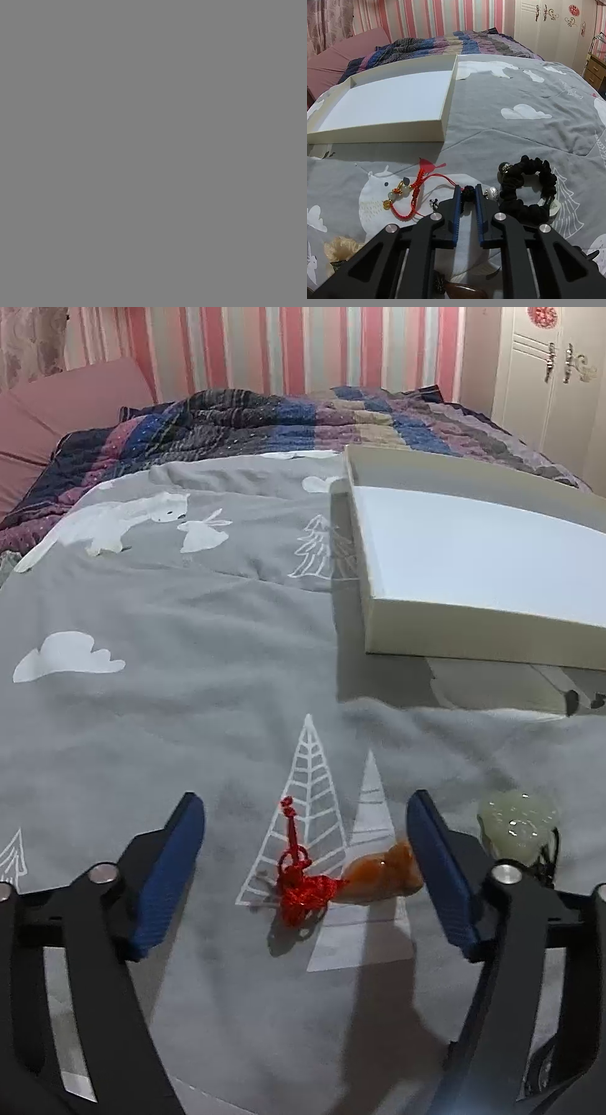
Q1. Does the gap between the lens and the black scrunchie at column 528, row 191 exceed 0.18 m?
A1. no

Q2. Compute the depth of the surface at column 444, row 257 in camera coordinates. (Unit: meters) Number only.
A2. 0.099

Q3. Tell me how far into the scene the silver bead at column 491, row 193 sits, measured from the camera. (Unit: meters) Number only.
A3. 0.131

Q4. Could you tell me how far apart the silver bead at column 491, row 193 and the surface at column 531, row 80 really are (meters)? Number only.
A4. 0.260

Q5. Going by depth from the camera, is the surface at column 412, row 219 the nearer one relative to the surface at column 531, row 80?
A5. yes

